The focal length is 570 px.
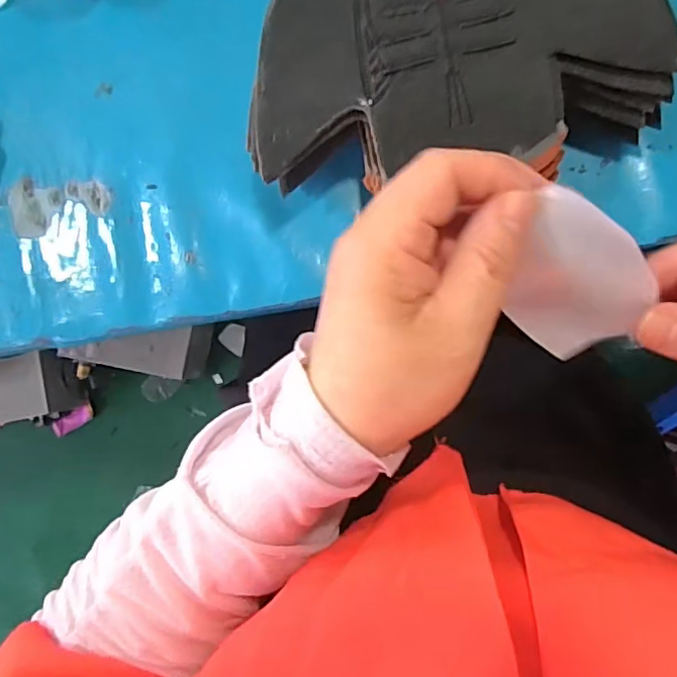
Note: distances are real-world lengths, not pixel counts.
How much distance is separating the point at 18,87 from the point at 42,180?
0.060m

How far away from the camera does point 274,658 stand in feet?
0.614

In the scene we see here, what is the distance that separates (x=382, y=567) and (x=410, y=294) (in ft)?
0.327

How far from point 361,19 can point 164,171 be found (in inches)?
5.77

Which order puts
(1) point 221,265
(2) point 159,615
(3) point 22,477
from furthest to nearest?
(3) point 22,477
(1) point 221,265
(2) point 159,615

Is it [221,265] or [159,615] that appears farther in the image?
[221,265]

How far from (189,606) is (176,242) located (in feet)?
0.644

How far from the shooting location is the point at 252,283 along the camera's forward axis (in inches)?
13.09

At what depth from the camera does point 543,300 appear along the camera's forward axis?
229 millimetres

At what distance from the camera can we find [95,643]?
10.11 inches

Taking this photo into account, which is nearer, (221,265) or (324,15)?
(324,15)

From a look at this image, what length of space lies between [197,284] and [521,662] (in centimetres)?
25.0

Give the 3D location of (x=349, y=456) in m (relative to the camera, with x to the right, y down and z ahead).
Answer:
(0.004, 0.040, 0.201)

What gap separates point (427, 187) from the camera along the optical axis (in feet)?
0.609

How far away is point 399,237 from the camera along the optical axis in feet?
0.599

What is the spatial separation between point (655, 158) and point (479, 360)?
0.197m

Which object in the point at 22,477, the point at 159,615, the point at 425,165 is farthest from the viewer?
the point at 22,477

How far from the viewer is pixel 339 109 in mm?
269

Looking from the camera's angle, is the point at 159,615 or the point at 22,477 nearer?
the point at 159,615

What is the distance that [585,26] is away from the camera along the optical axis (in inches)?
9.94

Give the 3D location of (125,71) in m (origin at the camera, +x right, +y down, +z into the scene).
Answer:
(-0.129, -0.165, 0.346)

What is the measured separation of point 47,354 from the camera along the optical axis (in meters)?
1.006

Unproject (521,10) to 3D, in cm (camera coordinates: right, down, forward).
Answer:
(8.6, -15.4, 25.4)
